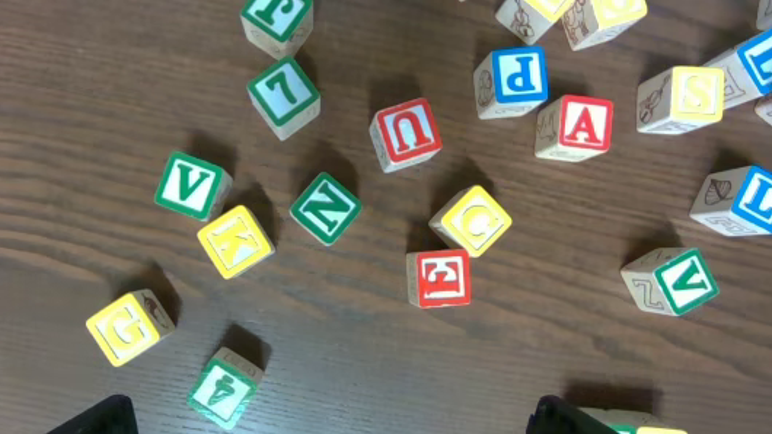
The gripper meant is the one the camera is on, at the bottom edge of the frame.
Q: If the hand keeps moving straight where it points, how far until the fingertips are level with the pale yellow-faced cube at (233,239)?
A. 0.023 m B. 0.084 m C. 0.044 m D. 0.161 m
A: D. 0.161 m
Q: distance from fingertips to the green block at (328,206)?
A. 0.339 m B. 0.172 m
A: B. 0.172 m
Q: In a straight line, how far is the yellow cube at (469,222) from the fingertips?
A. 0.189 m B. 0.100 m
A: A. 0.189 m
Q: I need to line up with the pale yellow-faced cube at (233,239). How far sideways?
A. 0.051 m right B. 0.051 m left
A: B. 0.051 m left
